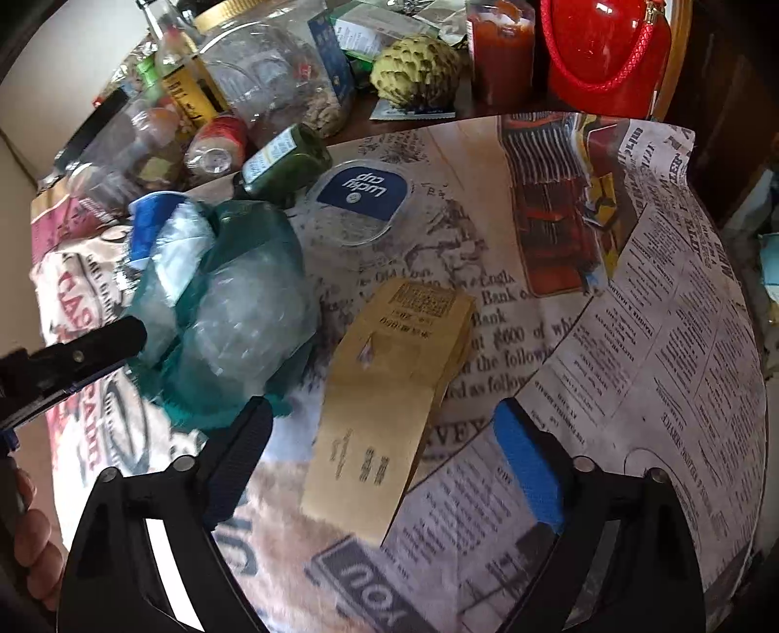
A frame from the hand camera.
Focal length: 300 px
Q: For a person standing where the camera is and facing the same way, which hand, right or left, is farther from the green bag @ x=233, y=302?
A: right
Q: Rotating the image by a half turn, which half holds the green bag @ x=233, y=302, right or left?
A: right
